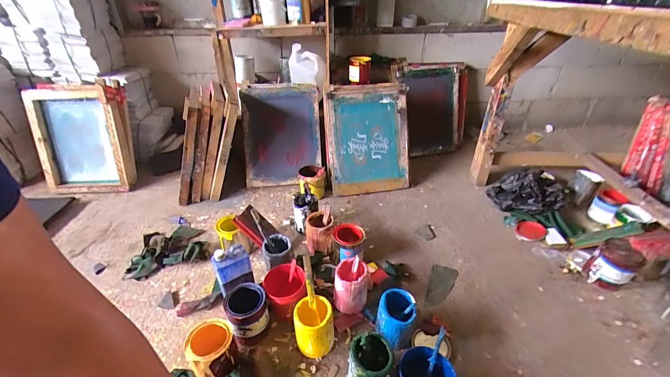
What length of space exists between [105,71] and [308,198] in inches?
43.12

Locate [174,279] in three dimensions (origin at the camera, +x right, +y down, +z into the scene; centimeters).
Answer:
(-53.2, 30.1, 102.7)

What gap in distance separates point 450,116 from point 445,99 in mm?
103

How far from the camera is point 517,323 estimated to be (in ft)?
2.927

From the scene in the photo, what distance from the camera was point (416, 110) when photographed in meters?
1.717

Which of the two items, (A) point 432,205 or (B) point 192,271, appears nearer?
(B) point 192,271

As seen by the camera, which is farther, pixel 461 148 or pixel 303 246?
pixel 461 148

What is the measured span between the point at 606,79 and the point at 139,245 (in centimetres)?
226.3

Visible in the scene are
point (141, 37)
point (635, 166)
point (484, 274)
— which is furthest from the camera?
point (141, 37)

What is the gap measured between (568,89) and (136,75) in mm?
2204

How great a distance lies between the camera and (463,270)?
1.061 metres

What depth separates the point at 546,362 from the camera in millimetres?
797

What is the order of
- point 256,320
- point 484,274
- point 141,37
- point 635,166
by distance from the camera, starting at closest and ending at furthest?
point 256,320, point 484,274, point 635,166, point 141,37

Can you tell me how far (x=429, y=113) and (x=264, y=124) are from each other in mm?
918

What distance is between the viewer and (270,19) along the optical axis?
135.2 cm

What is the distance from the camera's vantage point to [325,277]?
1054mm

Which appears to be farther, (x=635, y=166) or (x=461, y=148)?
(x=461, y=148)

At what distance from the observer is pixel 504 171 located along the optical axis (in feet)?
4.728

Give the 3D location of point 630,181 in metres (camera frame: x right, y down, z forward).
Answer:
(1.073, -0.026, 1.122)

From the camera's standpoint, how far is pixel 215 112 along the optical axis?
1.202 m

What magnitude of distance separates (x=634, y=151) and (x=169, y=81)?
2077 millimetres

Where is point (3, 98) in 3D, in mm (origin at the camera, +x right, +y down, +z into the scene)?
(-1274, -347, 1189)

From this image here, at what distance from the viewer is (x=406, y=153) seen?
1444 mm
